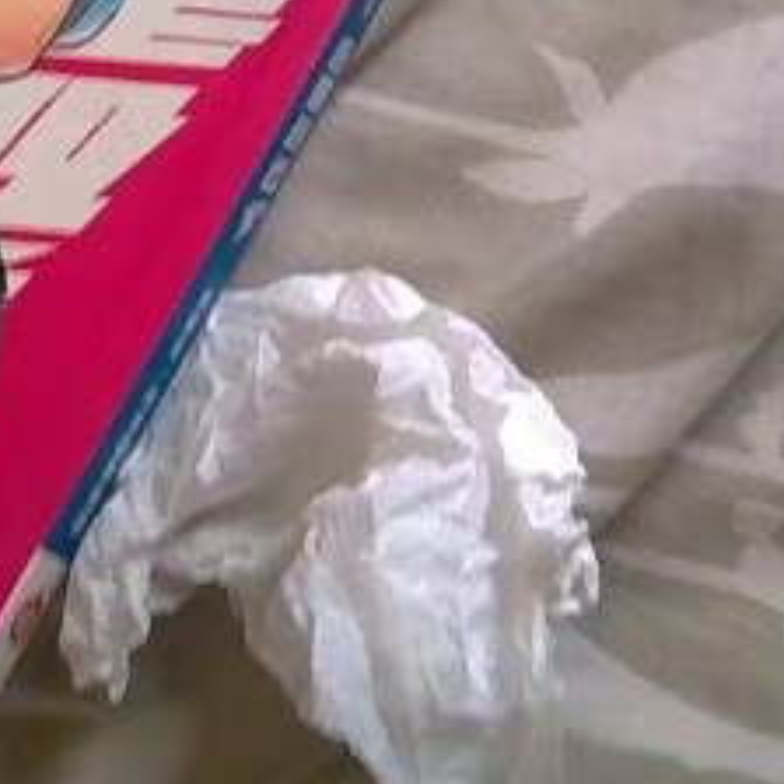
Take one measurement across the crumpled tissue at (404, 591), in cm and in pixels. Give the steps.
Real span ≈ 4.9 cm
Opposite edges: (327, 738), (520, 373)
Span in pixels = √((520 − 327)² + (738 − 373)²) = 413 px
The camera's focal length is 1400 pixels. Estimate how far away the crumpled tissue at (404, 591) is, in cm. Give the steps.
Distance from the camera = focal length × real span / span in pixels = 1400 × 4.9 / 413 = 16.6 cm
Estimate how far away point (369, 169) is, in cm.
17.7
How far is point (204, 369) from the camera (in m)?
0.17
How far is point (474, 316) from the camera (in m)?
0.17
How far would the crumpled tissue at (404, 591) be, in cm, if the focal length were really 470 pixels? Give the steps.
Distance from the camera = focal length × real span / span in pixels = 470 × 4.9 / 413 = 5.6 cm
